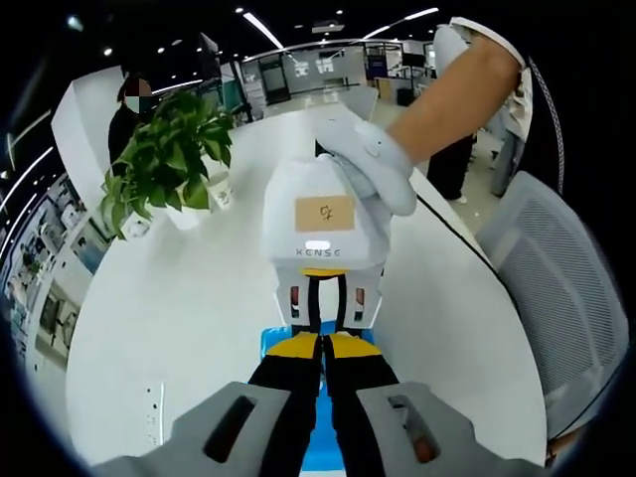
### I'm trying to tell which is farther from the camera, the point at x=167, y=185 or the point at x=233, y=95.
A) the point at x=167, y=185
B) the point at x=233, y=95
B

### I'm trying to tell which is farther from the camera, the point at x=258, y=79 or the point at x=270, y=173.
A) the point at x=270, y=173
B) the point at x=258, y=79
B

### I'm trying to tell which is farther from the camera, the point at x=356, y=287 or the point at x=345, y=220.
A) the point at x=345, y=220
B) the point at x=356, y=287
B

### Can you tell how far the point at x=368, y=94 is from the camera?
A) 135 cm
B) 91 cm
B

